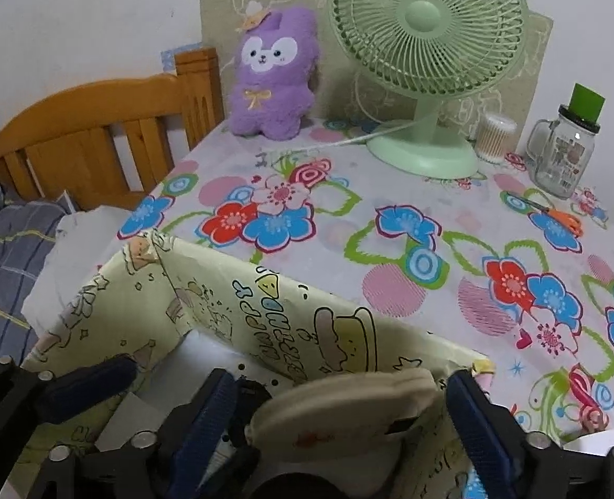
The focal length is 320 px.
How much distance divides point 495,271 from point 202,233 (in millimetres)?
296

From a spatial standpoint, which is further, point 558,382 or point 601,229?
point 601,229

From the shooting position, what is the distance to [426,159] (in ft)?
1.321

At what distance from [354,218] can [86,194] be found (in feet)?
2.542

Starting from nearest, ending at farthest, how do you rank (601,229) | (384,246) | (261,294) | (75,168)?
(261,294) < (384,246) < (601,229) < (75,168)

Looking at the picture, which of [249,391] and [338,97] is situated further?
[338,97]

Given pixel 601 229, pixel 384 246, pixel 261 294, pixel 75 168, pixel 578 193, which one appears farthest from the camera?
pixel 75 168

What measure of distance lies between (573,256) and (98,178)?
0.957m

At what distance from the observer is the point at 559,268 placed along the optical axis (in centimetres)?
27.8

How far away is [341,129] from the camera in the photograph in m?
0.509

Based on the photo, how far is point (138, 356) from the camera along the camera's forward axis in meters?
0.178

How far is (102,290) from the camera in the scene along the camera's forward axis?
0.149 meters

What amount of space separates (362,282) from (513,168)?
38.0cm

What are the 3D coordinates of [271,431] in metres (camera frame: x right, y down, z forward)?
(-0.014, 0.064, 0.102)

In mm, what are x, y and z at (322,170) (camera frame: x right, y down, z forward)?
(18, -102, 408)

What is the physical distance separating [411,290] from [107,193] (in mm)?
784

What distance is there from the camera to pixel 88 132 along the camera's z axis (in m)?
0.596

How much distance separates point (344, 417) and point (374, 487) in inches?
2.37

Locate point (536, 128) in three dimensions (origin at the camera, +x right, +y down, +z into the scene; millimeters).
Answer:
(400, -234, 446)

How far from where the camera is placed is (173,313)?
199 mm

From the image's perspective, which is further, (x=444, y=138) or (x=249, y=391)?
(x=444, y=138)

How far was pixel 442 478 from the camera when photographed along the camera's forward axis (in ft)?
0.274

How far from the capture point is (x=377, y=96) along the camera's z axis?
50.7cm
